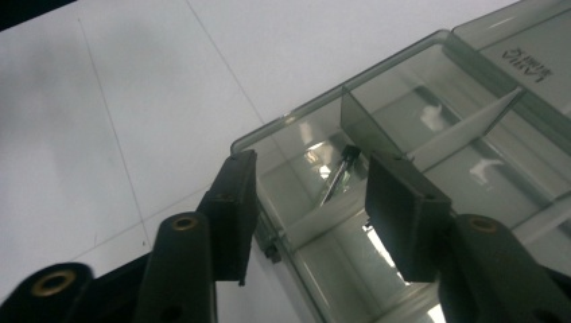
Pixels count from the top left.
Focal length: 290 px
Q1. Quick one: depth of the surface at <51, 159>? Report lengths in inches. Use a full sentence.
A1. In camera coordinates, the surface at <51, 159> has a depth of 7.9 inches.

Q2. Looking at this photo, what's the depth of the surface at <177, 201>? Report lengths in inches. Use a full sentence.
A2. Measured from the camera, the surface at <177, 201> is 6.9 inches away.

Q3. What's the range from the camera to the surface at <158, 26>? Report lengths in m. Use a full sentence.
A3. The distance from the camera to the surface at <158, 26> is 0.248 meters.

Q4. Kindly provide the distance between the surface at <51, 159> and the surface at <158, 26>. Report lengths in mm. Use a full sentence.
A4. In the real scene, the surface at <51, 159> and the surface at <158, 26> are separated by 134 millimeters, point to point.

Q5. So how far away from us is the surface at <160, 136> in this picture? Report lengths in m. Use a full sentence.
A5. From the lens, the surface at <160, 136> is about 0.198 meters away.

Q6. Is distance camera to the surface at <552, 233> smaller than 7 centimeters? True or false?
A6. False

